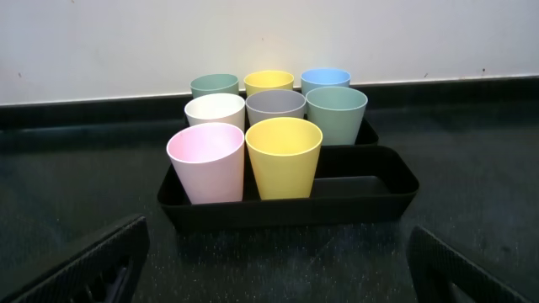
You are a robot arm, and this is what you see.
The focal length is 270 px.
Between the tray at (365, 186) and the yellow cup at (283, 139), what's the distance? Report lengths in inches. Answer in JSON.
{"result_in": 4.8}
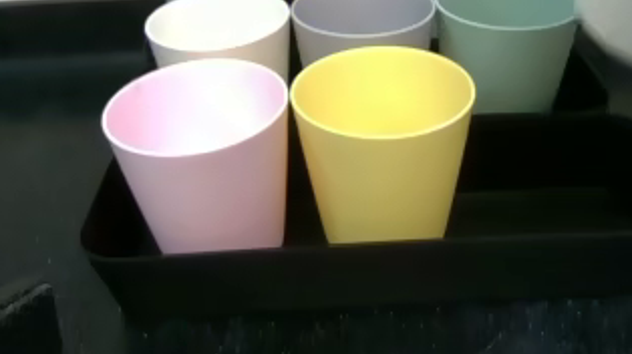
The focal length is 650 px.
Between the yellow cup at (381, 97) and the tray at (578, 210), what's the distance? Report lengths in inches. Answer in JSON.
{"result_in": 4.8}
